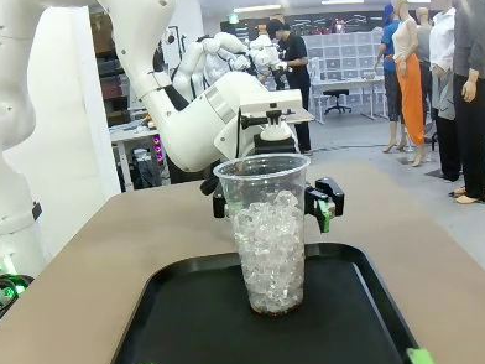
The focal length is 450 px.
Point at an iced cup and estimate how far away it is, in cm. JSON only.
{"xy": [262, 185], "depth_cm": 38.7}
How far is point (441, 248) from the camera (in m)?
0.489
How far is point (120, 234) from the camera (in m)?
0.734
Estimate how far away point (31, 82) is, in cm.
172.8
